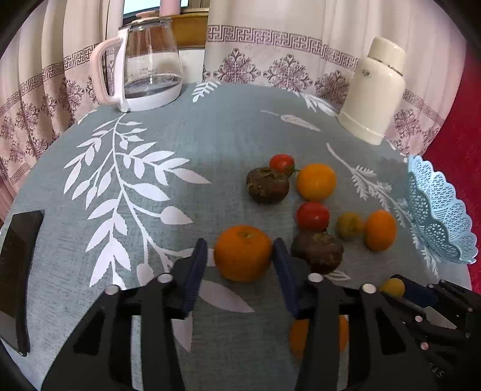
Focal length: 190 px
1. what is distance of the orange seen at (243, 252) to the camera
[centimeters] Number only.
10.7
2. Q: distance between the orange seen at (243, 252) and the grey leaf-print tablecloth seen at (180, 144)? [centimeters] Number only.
16.8
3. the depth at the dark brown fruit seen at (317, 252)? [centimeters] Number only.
11.4
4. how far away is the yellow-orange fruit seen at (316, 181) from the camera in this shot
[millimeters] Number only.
164
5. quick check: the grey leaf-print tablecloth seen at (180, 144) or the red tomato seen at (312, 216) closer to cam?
red tomato
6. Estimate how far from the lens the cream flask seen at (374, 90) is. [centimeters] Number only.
24.7
